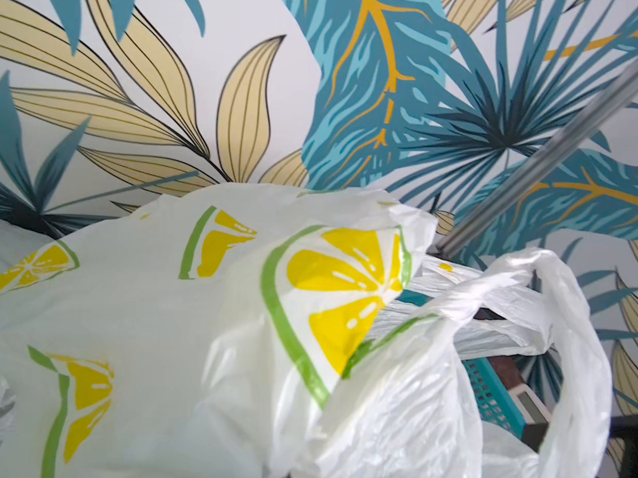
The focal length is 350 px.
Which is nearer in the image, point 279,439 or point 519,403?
point 279,439

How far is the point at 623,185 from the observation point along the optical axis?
2.378 feet

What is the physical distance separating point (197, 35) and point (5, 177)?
28.3cm

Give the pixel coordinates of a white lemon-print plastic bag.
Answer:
(137,314)

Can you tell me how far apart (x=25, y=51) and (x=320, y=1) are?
30.4 cm

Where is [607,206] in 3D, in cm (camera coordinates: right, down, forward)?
(50.8, -5.3, 73.9)

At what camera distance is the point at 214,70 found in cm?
39.1

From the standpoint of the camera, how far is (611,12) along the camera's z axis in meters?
0.59

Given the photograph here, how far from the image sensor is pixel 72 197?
0.43 m

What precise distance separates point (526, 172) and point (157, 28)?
2.518 ft

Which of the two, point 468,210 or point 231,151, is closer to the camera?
point 231,151

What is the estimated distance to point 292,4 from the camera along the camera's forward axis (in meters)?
0.38

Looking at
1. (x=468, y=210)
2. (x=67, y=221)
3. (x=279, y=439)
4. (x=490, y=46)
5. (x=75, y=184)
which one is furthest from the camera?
(x=468, y=210)

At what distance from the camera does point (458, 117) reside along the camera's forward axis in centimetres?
63.4

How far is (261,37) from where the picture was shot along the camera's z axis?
38.9cm

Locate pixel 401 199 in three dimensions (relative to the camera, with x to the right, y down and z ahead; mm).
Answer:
(159, -74, 756)

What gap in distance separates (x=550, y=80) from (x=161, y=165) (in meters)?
0.63

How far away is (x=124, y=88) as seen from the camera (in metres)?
0.36
